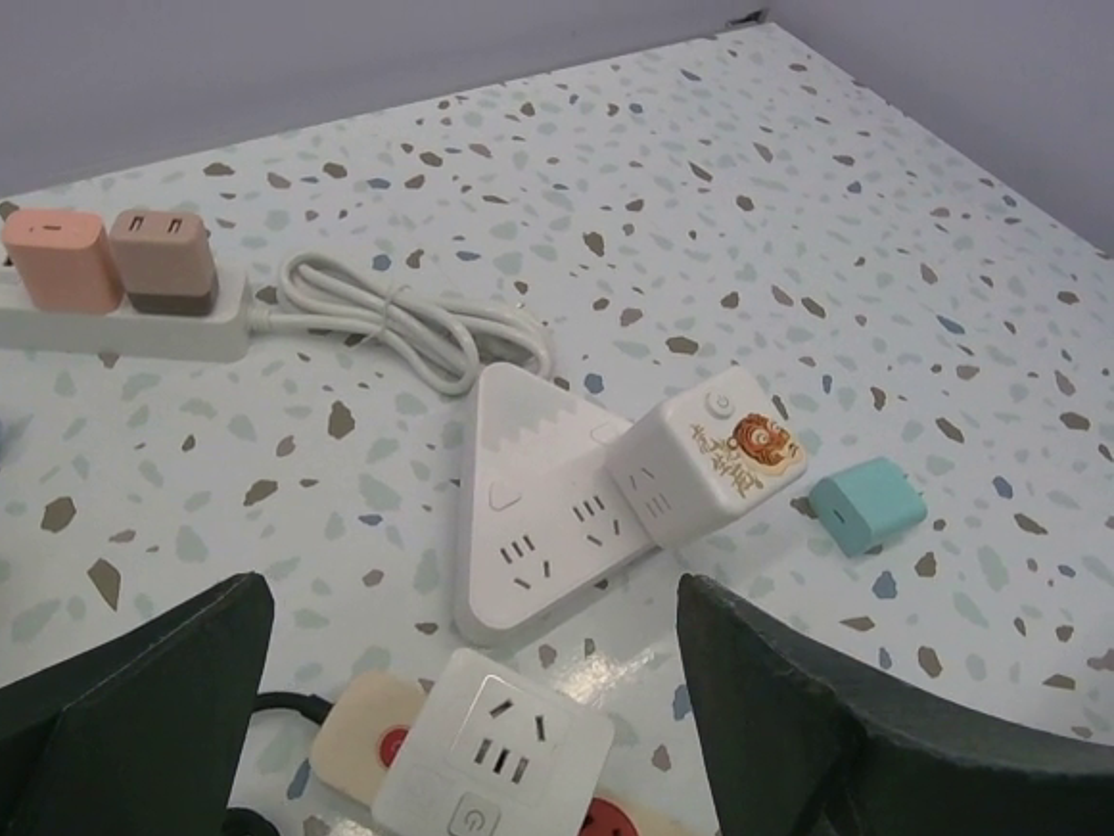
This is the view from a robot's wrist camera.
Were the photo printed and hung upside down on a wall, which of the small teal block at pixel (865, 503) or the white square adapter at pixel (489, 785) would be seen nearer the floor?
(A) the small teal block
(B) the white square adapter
(A) the small teal block
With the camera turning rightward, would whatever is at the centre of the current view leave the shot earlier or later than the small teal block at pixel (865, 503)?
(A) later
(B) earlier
(B) earlier
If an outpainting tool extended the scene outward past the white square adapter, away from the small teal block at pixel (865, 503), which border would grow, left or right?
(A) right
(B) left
(B) left
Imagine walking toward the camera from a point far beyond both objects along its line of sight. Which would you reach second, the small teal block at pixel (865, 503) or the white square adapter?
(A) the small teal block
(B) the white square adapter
(B) the white square adapter
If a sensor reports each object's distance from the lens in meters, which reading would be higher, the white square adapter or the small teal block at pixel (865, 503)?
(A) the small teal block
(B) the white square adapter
(A) the small teal block
